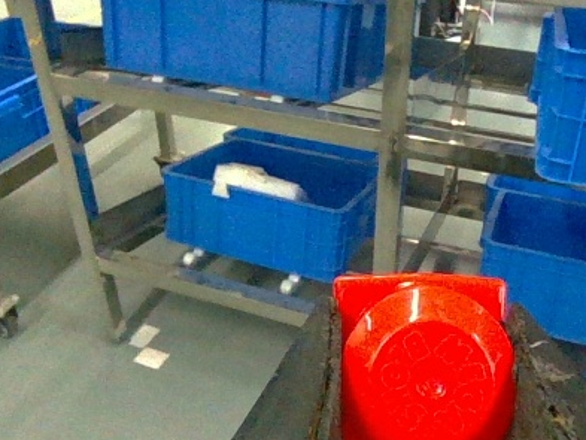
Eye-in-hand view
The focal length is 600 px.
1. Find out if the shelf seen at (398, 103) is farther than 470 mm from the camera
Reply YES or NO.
YES
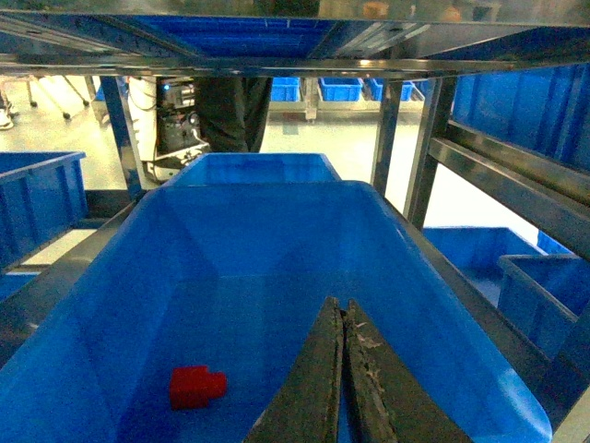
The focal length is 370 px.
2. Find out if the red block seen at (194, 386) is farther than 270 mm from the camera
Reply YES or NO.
YES
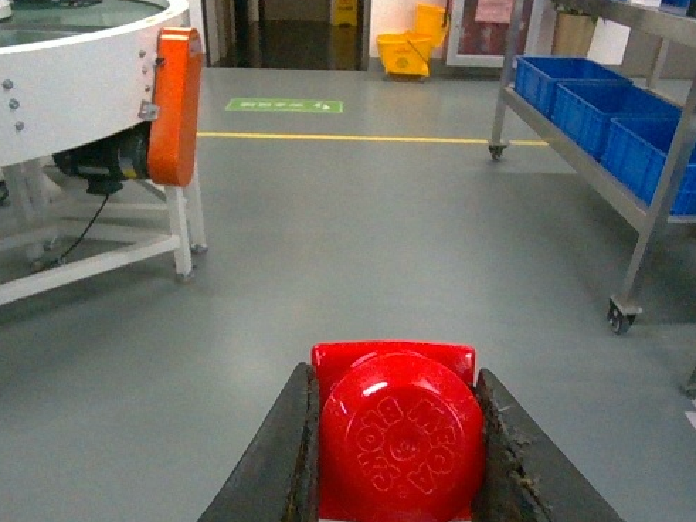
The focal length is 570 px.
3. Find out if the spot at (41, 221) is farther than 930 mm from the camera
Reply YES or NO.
YES
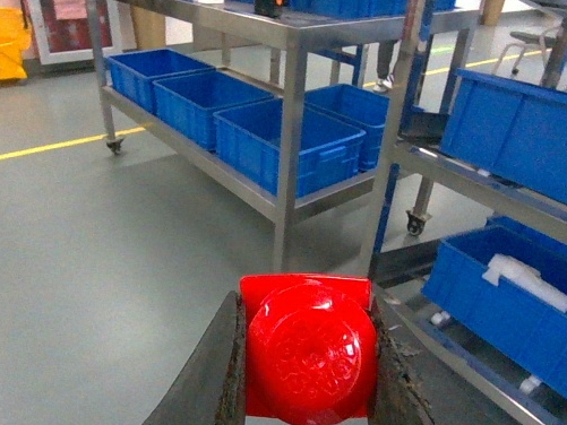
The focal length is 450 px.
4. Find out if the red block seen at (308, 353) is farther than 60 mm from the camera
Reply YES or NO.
YES
